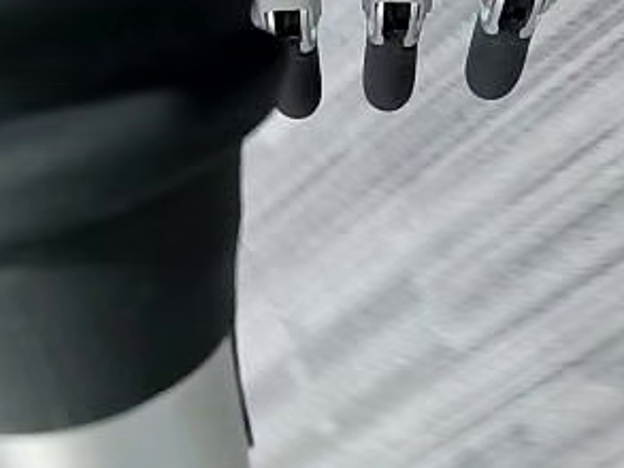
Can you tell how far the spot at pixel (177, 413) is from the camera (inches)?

2.6 inches from the camera.

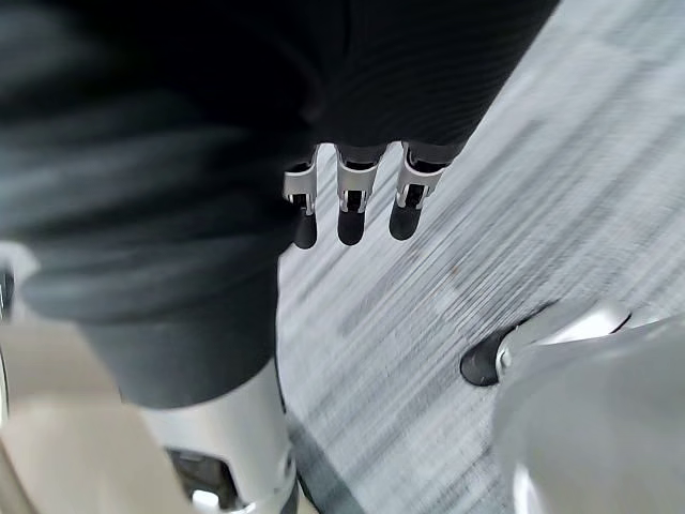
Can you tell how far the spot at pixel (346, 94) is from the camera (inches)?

2.4 inches from the camera.

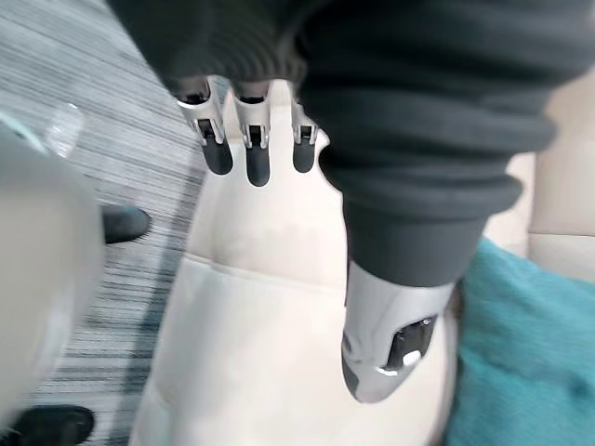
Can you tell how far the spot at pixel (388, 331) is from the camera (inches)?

3.1 inches from the camera.

